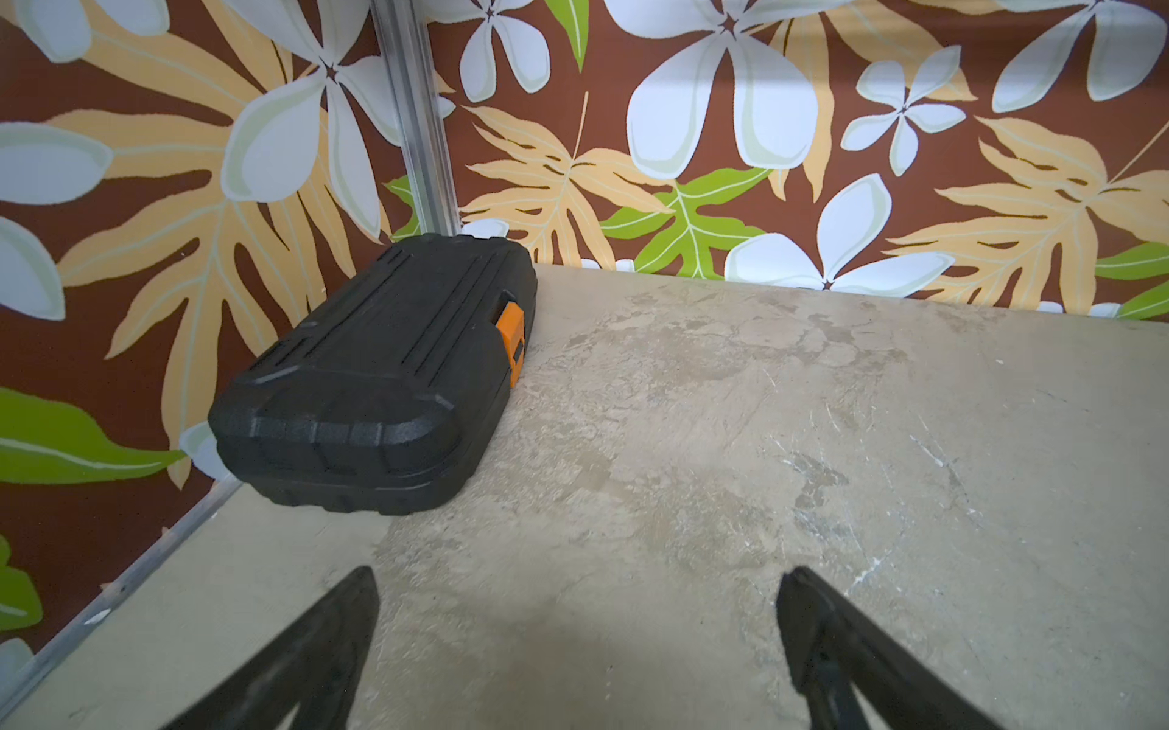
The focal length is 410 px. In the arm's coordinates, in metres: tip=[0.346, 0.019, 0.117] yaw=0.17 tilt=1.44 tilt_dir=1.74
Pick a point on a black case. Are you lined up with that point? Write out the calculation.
Black case: at (379, 379)
Going straight down, the gripper lands: below the picture
Error right in the picture ≈ -0.113 m
Error up in the picture ≈ 0.133 m
Picture right, in the arm's axes = (cos(yaw), sin(yaw)) = (cos(0.17), sin(0.17)) = (0.986, 0.169)
Picture up, in the arm's axes = (-sin(yaw), cos(yaw)) = (-0.169, 0.986)
Move = error right * picture right + error up * picture up = -0.113 * (0.986, 0.169) + 0.133 * (-0.169, 0.986) = (-0.134, 0.112) m
New position = tip + move = (0.346, 0.019) + (-0.134, 0.112) = (0.212, 0.131) m
Length of the move = sqrt((-0.134)^2 + 0.112^2) = 0.175 m
Lined up (within 0.02 m)? 0.175 >= 0.02, so no
